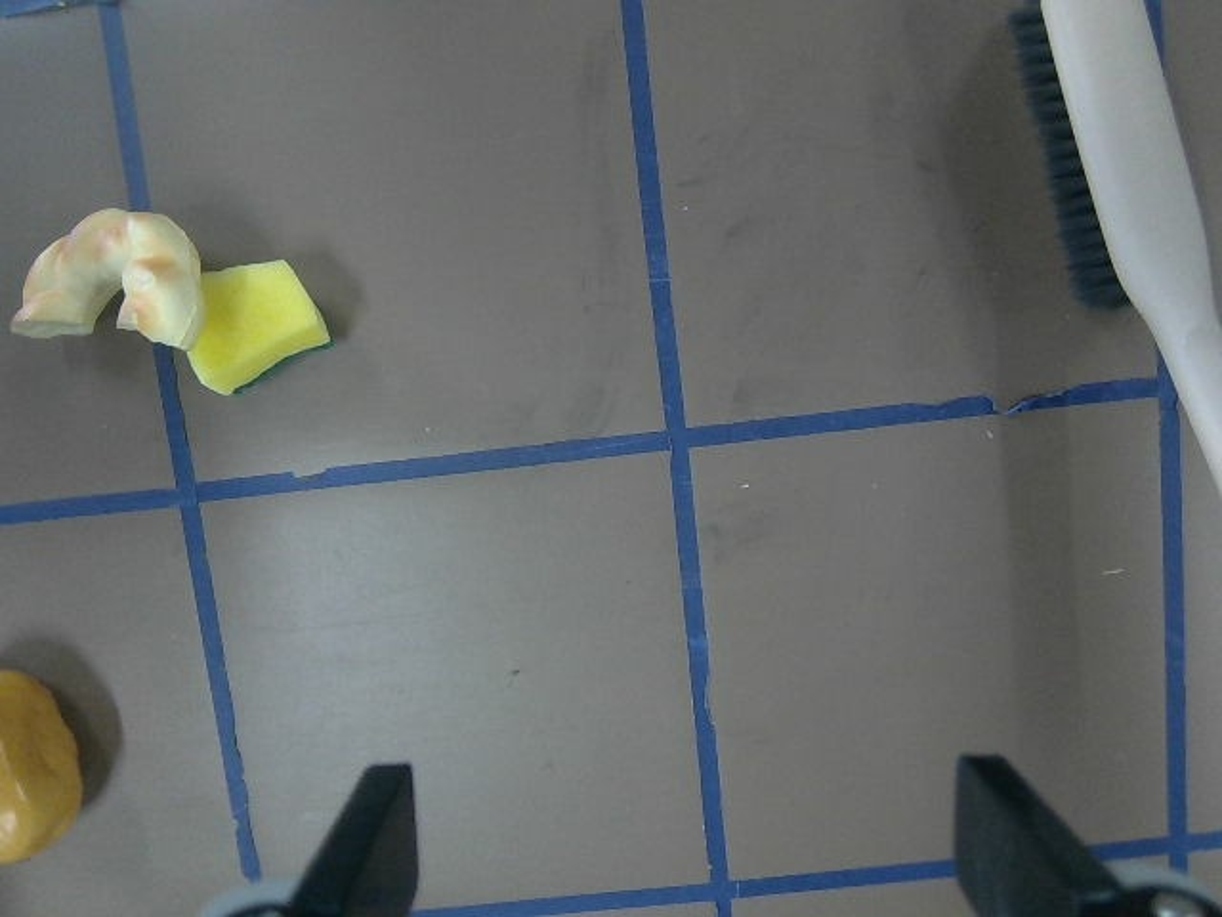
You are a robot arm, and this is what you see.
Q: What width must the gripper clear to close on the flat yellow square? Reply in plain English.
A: That'd be about 2.3 in.
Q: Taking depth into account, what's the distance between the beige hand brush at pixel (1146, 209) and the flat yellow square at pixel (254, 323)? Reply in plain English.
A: Somewhere around 15.3 in.
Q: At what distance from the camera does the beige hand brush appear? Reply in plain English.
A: That's 14.3 in.
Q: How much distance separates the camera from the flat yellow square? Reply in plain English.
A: Around 15.9 in.
